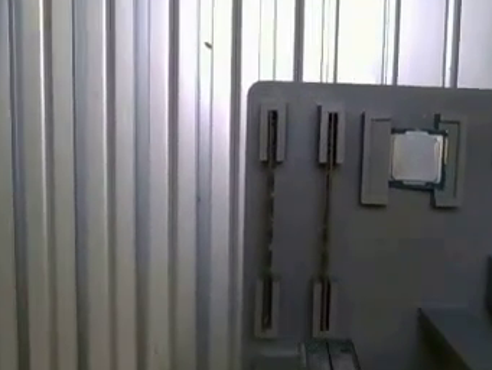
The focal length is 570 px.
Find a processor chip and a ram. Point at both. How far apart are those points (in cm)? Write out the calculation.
Processor chip: pixel (416, 156), depth ≈ 35.7 cm
Ram: pixel (325, 220), depth ≈ 36.6 cm
Offset in the image plane ≈ 6.9 cm
Depth offset = 36.6 - 35.7 = 0.9 cm
Straight-line distance = √(offset in the image plane² + depth offset²) = √(6.9² + 0.9²) = 7.0 cm
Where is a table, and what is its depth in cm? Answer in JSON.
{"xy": [110, 207], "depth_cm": 37.3}
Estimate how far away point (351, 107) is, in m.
0.360
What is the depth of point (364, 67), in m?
0.366
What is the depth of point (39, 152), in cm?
36.7
